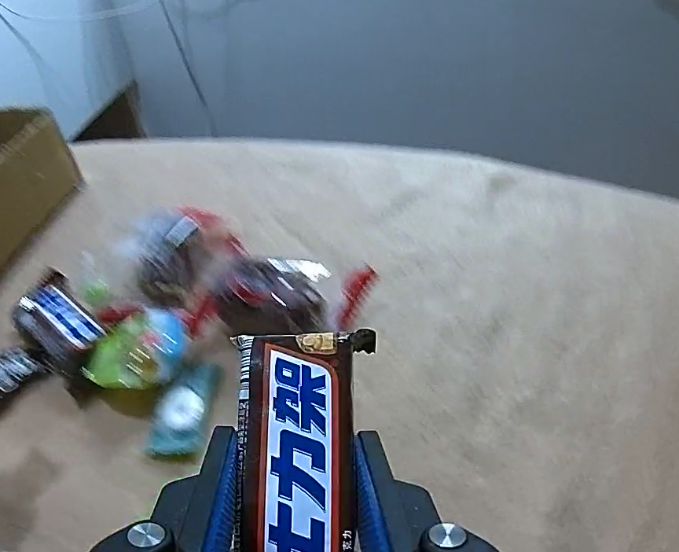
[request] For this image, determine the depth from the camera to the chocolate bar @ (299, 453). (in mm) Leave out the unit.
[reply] 102
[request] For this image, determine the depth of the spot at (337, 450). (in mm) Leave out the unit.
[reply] 104
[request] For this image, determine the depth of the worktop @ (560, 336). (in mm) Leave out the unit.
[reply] 210
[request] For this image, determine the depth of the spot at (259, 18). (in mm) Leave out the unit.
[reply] 635
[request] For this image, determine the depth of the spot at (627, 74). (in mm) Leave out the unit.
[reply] 542
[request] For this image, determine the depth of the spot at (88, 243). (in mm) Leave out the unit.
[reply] 274
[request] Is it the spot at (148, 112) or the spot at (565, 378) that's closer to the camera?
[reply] spot at (565, 378)
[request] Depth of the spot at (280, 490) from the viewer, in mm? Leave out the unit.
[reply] 97
